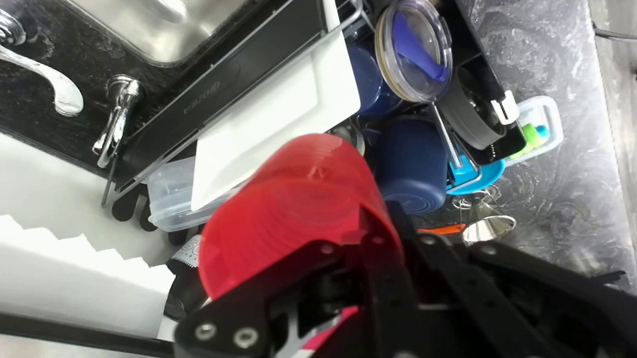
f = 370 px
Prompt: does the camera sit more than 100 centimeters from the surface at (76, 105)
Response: nope

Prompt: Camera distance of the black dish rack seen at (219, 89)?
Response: Estimated at 37.9 centimeters.

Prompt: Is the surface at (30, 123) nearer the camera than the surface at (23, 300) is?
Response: nope

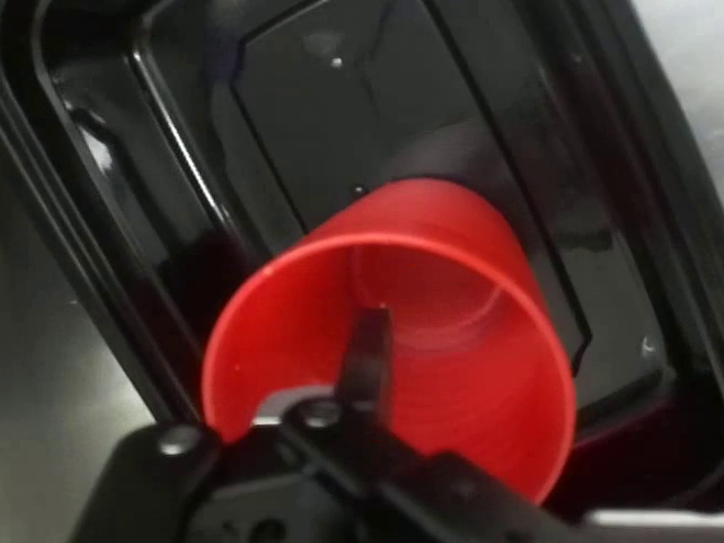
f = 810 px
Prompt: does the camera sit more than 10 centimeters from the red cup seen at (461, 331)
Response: yep

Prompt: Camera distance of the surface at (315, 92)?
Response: Estimated at 22.8 centimeters.

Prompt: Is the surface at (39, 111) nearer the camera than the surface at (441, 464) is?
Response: nope

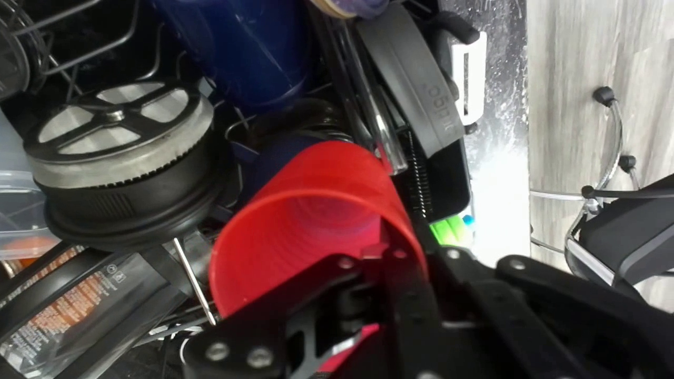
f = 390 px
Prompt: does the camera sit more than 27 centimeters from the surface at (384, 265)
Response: nope

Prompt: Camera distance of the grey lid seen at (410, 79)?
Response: Estimated at 17.3 centimeters.

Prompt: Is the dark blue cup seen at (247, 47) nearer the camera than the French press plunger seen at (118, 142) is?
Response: nope

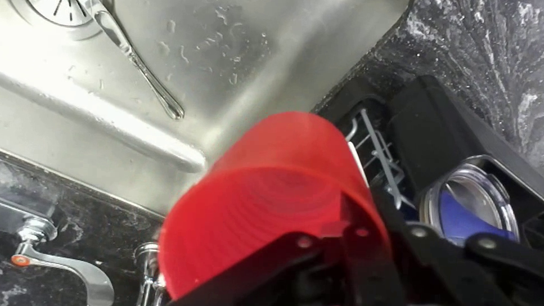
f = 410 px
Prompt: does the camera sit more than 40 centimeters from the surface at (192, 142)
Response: yep

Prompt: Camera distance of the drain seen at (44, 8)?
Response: Estimated at 49.2 centimeters.

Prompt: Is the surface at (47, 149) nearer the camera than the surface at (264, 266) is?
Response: nope

